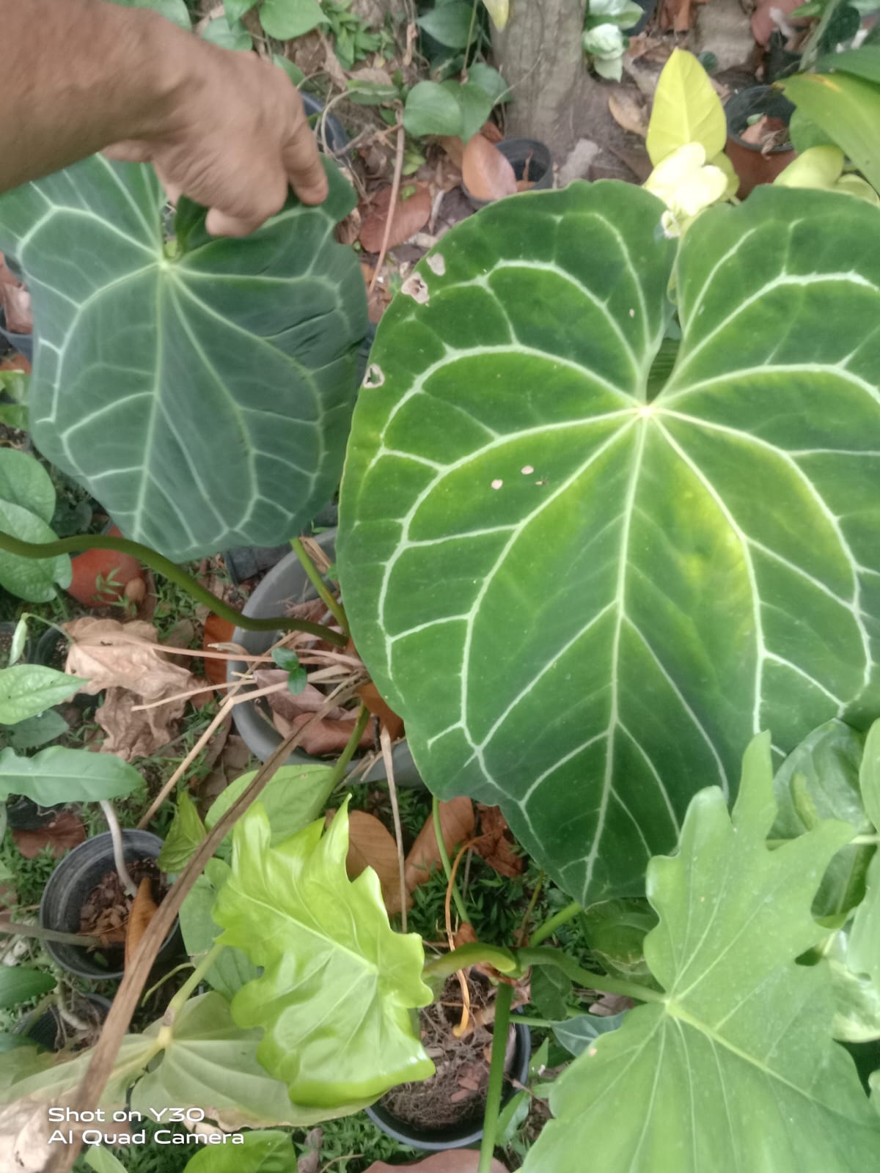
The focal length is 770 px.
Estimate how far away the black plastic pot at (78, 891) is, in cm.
119.4
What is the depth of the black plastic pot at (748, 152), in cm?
157.2
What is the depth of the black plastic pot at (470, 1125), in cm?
100.6
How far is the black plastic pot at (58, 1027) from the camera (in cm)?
121.7
